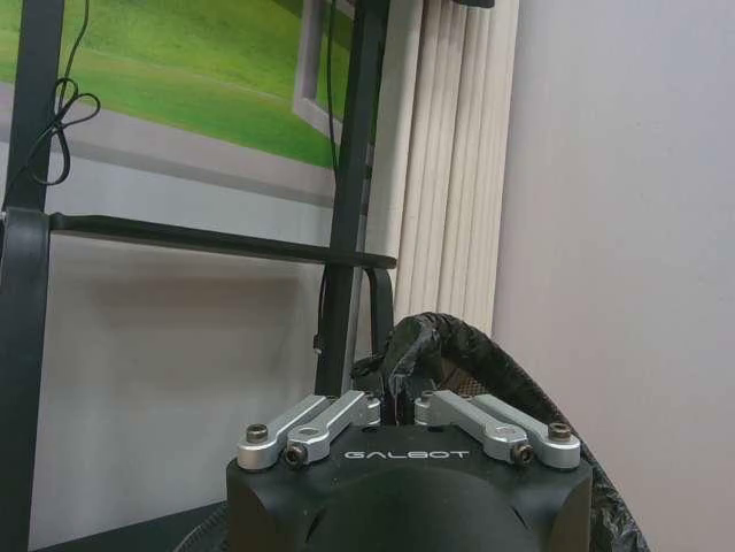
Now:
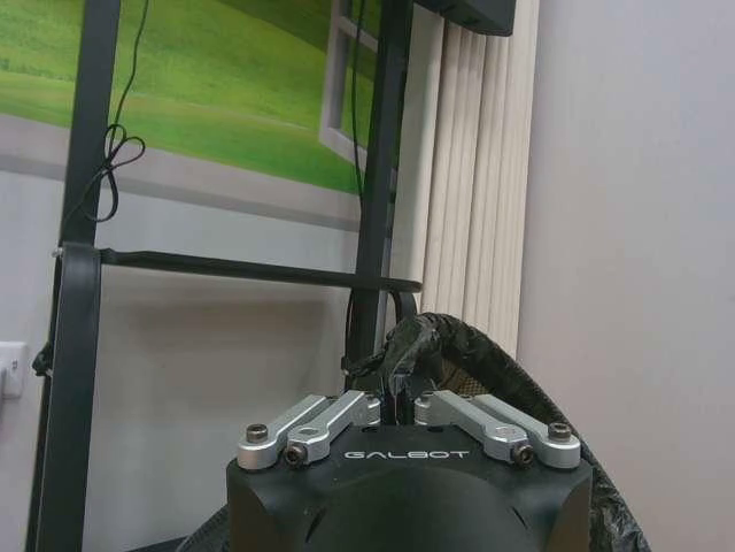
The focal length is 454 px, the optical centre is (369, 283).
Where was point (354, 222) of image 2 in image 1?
[328, 198]
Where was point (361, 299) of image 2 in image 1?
[335, 277]
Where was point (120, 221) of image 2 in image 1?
[72, 186]
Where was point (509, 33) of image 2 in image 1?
[490, 5]
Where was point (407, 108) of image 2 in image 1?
[384, 80]
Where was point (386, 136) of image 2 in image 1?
[362, 107]
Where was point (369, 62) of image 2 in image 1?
[345, 30]
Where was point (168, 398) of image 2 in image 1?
[130, 378]
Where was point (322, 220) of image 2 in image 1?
[294, 194]
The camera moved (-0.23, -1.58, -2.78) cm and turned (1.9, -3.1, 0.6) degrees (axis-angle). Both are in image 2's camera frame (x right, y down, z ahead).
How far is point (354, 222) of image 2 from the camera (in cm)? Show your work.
In image 1: (328, 198)
Lens distortion: small
With the camera's turn undone = (328, 198) rotated by (-1.9, 3.1, -0.6) degrees = (352, 214)
Disparity in y = 214 - 222 = -8 px, too small to triangulate
Estimated depth ≈ 104.8 cm
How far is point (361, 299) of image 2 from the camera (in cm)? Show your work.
In image 1: (335, 277)
Lens distortion: small
With the camera's turn undone = (335, 277) rotated by (-1.9, 3.1, -0.6) degrees = (360, 292)
Disparity in y = 292 - 299 = -7 px, too small to triangulate
Estimated depth ≈ 94.0 cm
